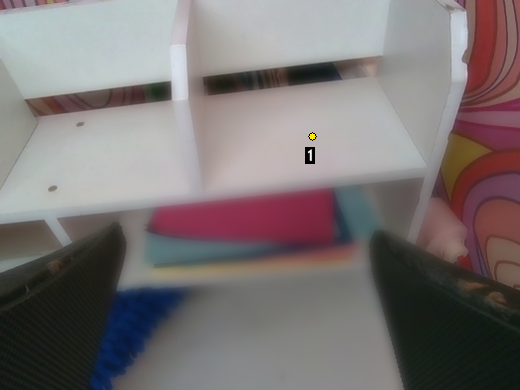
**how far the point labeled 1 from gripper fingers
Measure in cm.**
22.4

